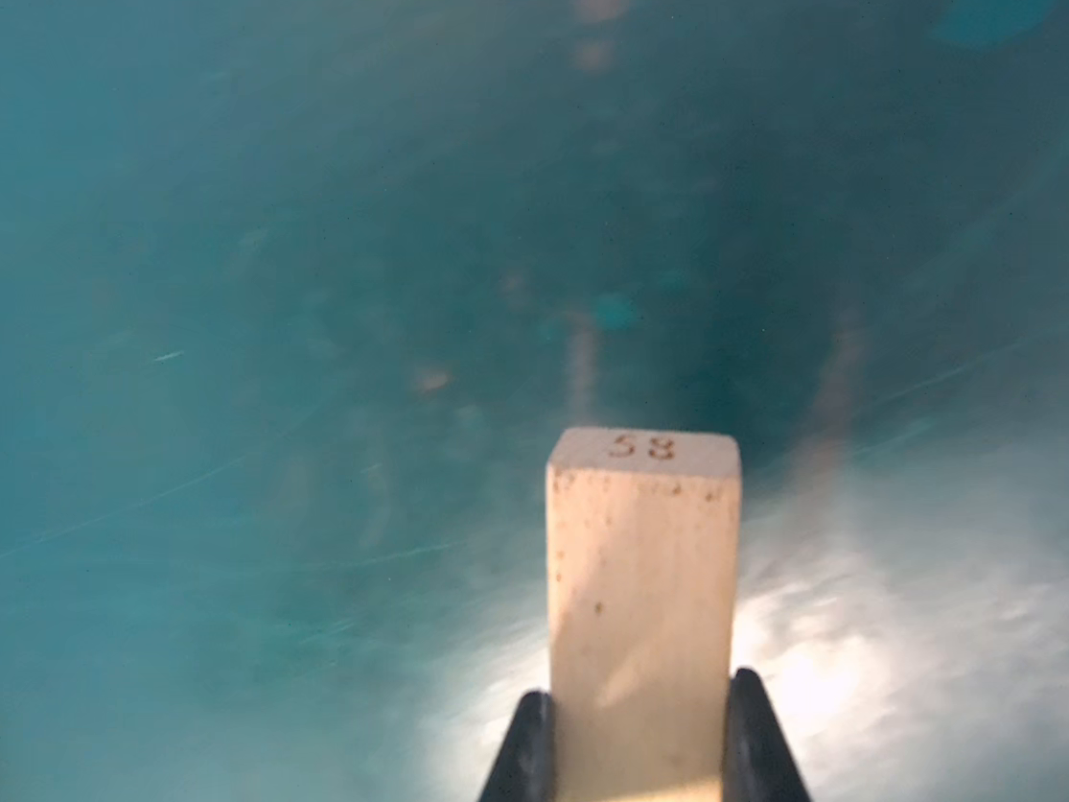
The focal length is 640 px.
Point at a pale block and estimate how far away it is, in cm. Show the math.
Pixel: (639, 487)
Endpoints: (552, 694), (725, 703)
Span in pixels = sqrt((725 - 552)^2 + (703 - 694)^2) = 173 px
Physical span: about 2.3 cm
Distance = focal length * physical span / span in pixels = 640 * 2.3 / 173 = 8.5 cm
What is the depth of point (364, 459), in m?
0.155
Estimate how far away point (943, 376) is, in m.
0.120
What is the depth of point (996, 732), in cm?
12.7
